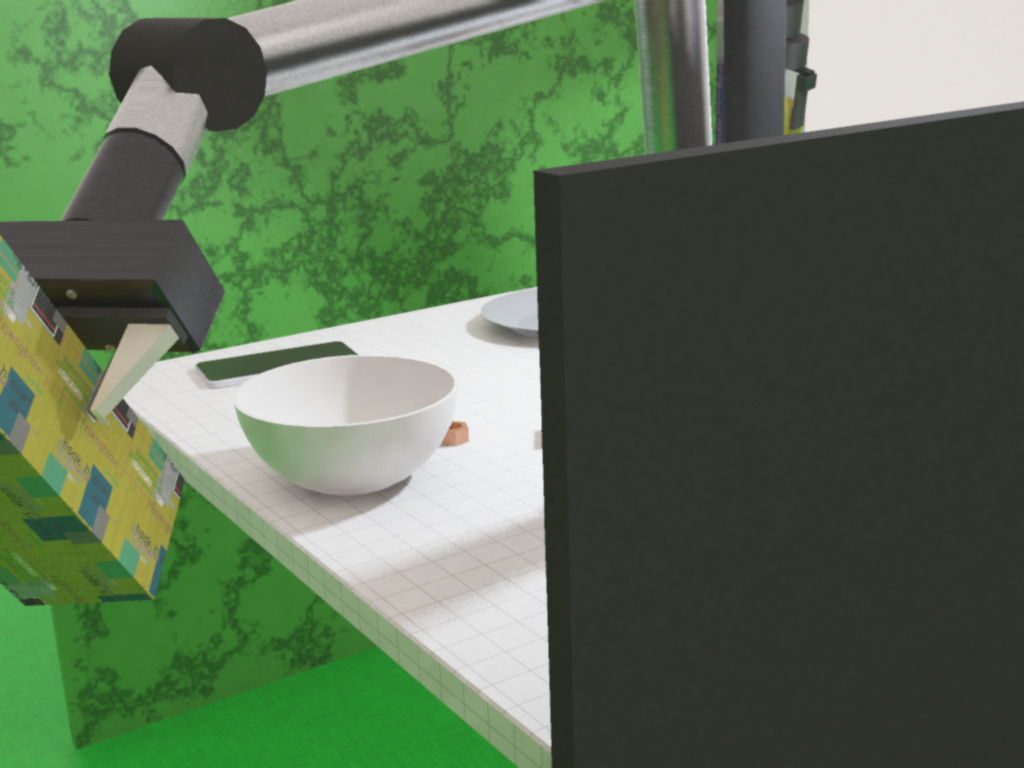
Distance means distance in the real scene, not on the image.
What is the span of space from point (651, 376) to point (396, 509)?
418mm

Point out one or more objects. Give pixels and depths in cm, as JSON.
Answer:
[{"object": "nut", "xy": [456, 434], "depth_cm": 110.1}]

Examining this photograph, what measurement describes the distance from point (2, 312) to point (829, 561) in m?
0.440

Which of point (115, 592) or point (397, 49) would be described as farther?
point (397, 49)

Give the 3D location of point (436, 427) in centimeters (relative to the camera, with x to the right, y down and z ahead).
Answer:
(-5.7, 3.3, 98.8)

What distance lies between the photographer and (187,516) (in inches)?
70.06

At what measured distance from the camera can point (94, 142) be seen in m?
1.590

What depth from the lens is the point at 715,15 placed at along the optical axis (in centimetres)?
207.6

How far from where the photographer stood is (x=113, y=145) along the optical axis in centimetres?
67.5

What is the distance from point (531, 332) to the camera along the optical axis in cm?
138.3

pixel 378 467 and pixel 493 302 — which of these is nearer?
pixel 378 467

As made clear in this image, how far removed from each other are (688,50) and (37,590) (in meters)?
0.534

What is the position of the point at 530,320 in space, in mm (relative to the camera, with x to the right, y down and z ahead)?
(21, -71, 1461)

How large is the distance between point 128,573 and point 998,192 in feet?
1.641

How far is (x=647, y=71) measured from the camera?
89.0cm

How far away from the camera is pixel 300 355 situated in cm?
134.8

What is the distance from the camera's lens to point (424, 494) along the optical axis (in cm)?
100.8

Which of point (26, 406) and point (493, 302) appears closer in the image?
point (26, 406)
